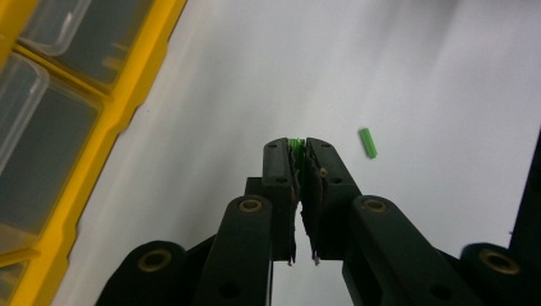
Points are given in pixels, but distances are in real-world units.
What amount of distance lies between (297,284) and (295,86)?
161mm

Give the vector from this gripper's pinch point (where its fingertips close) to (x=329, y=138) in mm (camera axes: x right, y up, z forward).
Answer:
(40, 19, 117)

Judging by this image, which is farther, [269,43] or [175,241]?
[269,43]

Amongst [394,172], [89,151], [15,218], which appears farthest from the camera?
[394,172]

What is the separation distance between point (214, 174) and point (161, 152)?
0.048 meters

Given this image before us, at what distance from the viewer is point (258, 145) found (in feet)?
0.751

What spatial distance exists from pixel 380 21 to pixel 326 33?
5.1 centimetres

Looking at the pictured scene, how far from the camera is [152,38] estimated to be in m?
0.215

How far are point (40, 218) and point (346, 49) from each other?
0.876ft

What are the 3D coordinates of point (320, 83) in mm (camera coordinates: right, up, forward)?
(44, 59, 236)

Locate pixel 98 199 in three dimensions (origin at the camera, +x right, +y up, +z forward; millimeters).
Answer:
(-138, -38, 222)

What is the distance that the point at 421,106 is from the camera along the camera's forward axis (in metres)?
0.233

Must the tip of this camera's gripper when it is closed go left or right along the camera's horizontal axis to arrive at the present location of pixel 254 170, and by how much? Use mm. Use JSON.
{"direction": "left", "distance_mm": 23}

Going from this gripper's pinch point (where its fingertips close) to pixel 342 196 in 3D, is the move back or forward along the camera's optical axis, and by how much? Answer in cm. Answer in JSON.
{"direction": "back", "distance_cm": 3.5}

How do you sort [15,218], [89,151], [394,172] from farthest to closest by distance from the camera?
[394,172] → [89,151] → [15,218]

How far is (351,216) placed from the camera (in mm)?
72

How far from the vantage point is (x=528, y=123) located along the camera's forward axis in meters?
0.232

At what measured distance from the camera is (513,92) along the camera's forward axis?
9.27 inches

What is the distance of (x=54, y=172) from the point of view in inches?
7.24

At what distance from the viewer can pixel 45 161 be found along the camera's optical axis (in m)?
0.174

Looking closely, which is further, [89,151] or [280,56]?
[280,56]

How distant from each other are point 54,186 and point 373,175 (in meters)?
0.236

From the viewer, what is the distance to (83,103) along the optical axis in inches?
7.30

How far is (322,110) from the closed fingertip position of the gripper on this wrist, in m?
0.132

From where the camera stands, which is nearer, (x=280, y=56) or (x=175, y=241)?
(x=175, y=241)

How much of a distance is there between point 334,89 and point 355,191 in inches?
6.81

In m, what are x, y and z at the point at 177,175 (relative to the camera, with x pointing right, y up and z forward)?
(-0.074, -0.018, 0.225)
